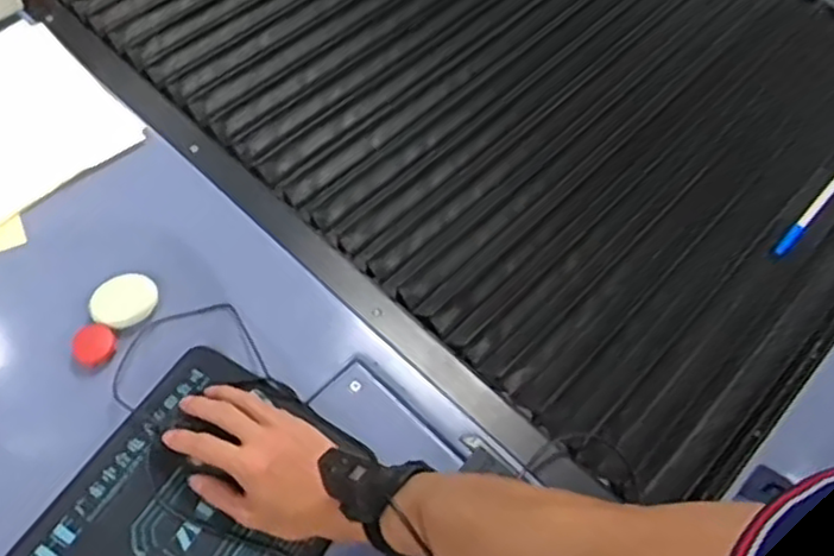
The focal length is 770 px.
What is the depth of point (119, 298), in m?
0.74
